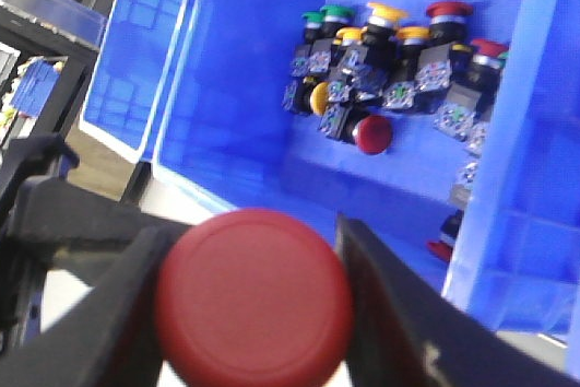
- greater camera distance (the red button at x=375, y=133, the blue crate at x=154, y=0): the blue crate
